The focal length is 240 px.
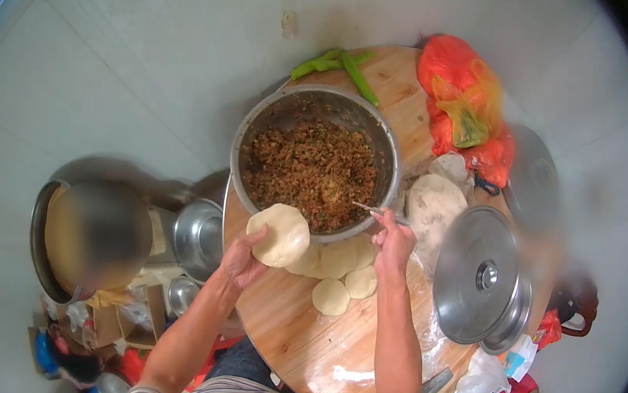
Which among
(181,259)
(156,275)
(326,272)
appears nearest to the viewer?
(326,272)

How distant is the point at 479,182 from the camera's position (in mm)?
638

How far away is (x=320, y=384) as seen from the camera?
502 millimetres

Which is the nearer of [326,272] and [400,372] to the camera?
[400,372]

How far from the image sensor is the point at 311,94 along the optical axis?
57.6 cm

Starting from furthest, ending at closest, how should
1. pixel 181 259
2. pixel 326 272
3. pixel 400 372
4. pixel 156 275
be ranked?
1. pixel 156 275
2. pixel 181 259
3. pixel 326 272
4. pixel 400 372

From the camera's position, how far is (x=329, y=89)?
0.573m

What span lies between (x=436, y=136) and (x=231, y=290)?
26.56 inches

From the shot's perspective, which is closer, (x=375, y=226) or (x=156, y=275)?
(x=375, y=226)

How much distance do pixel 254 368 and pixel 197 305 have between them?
35.1cm

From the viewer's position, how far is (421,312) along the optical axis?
55.4 cm

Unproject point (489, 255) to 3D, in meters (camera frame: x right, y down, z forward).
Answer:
(0.474, 0.145, 0.499)

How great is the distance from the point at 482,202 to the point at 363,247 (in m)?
0.452

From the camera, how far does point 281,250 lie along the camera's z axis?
0.424 meters

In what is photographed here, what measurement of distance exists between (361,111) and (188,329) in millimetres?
602

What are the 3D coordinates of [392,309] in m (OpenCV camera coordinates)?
(0.139, 0.191, 0.365)

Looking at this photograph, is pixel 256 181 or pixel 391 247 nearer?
pixel 391 247

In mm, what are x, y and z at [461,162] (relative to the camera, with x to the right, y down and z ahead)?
(474, -118, 659)

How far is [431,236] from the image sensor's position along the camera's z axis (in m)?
0.525

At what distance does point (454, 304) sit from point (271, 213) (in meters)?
0.492

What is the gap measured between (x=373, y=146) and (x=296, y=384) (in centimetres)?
67.6

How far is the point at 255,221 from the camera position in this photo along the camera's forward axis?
43.7cm

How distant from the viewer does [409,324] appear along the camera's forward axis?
0.352 m
